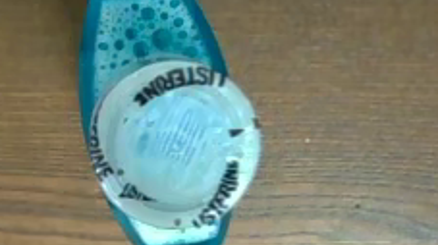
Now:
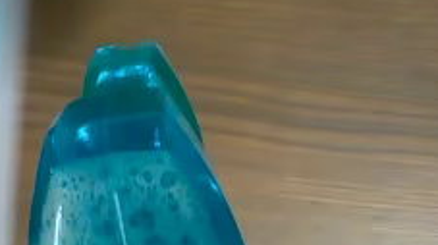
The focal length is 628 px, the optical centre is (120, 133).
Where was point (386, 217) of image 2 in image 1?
out of view
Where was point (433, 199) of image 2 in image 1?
out of view
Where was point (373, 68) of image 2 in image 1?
hidden
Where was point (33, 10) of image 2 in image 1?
out of view
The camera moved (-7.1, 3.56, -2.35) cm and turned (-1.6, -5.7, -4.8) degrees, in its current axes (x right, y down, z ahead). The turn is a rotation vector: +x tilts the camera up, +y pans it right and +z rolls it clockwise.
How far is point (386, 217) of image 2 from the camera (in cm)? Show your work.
Same point in image 1: out of view, so can't triangulate
Depth ~ 32.0 cm
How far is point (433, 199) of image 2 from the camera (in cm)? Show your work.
Same point in image 1: out of view, so can't triangulate
Depth ~ 31.6 cm
